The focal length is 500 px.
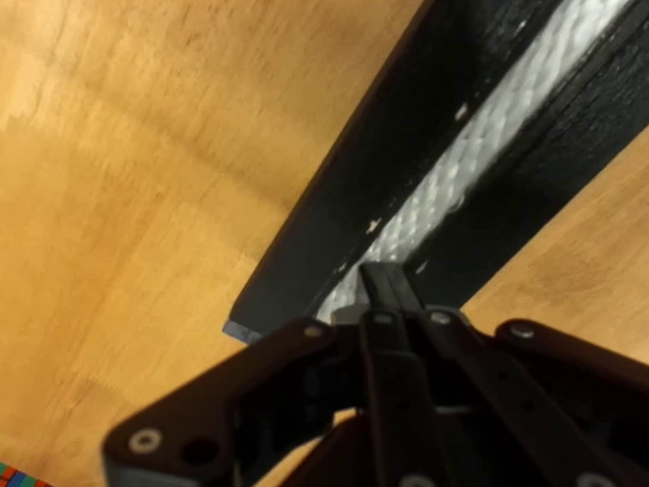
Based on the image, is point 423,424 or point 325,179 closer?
point 423,424

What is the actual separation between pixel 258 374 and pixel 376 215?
7.4 cm

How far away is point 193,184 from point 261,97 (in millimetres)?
53

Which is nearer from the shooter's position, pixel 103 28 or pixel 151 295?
pixel 103 28

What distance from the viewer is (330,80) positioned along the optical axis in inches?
7.63

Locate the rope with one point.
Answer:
(468,159)

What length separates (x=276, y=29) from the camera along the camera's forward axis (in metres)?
0.185

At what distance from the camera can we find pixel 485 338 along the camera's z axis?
12.4cm

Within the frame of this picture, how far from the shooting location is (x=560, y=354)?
4.50 inches

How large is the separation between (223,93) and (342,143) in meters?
0.074

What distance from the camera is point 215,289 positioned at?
256 mm

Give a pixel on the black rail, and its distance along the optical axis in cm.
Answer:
(381, 176), 15.3 cm

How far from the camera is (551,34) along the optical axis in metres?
0.128

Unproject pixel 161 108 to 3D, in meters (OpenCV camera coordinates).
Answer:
(-0.069, -0.057, 0.206)

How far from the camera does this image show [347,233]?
0.539ft

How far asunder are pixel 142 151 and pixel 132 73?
34 mm

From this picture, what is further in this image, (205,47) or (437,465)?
(205,47)

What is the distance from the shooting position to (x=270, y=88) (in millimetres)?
197

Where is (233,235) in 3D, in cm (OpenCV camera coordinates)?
(-4.4, -0.4, 23.7)
